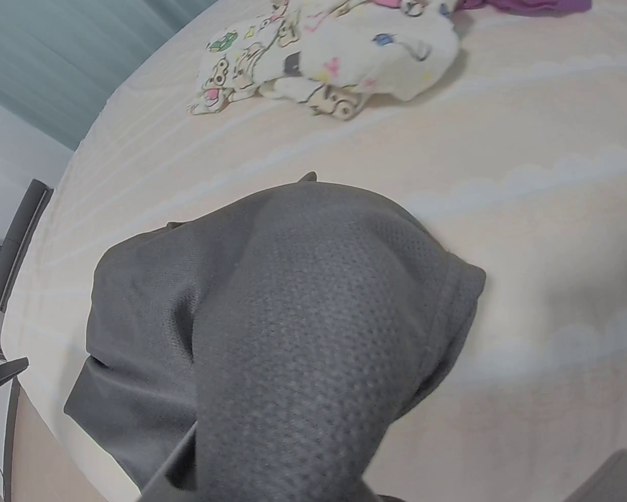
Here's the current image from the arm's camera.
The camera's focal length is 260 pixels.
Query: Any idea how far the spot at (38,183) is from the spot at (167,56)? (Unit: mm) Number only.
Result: 2079
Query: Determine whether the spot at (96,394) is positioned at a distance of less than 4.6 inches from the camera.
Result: No
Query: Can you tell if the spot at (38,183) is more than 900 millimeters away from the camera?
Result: Yes
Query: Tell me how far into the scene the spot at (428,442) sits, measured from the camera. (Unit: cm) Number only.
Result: 9
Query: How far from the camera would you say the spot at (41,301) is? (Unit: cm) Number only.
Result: 37
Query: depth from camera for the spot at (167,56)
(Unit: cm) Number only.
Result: 67
